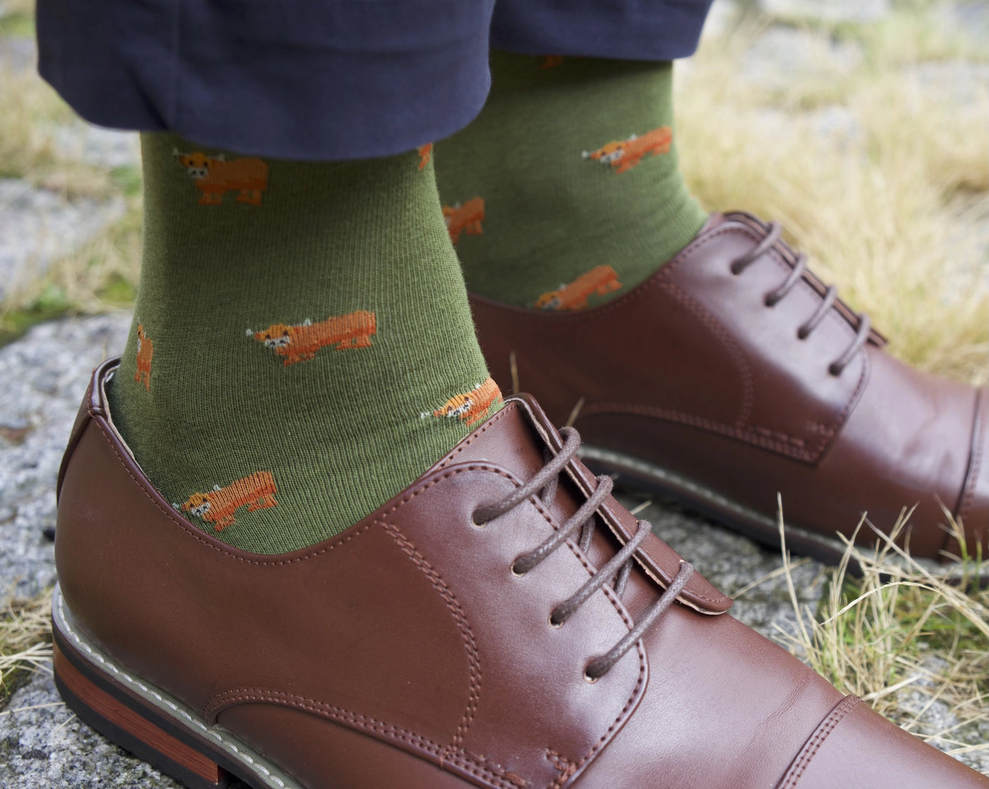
Input: What's the minimum gripper opening that fits around the green sock at [293, 341]?
a. 10 mm b. 21 mm c. 47 mm d. 104 mm
Output: d.
Input: How far away does the green sock at [293, 341] sit from the point where this was shot?
a. 191 mm b. 399 mm c. 132 mm d. 276 mm
Output: b.
